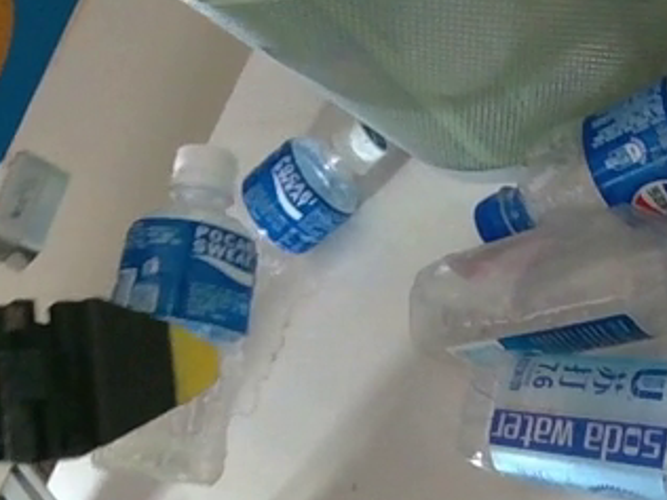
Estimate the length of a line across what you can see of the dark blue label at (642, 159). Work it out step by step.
Physical size ≈ 5.2 cm
Endpoints: (619, 104), (666, 212)
Size in pixels = √((666 - 619)² + (212 - 104)²) = 118 px
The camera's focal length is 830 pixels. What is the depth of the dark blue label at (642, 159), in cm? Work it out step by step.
Distance from the camera = focal length · physical size / size in pixels = 830 · 5.2 / 118 = 36.6 cm
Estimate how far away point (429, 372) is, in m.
0.468
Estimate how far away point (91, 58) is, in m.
0.680
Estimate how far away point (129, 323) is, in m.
0.343
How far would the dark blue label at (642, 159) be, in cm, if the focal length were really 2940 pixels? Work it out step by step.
Distance from the camera = focal length · physical size / size in pixels = 2940 · 5.2 / 118 = 129.6 cm
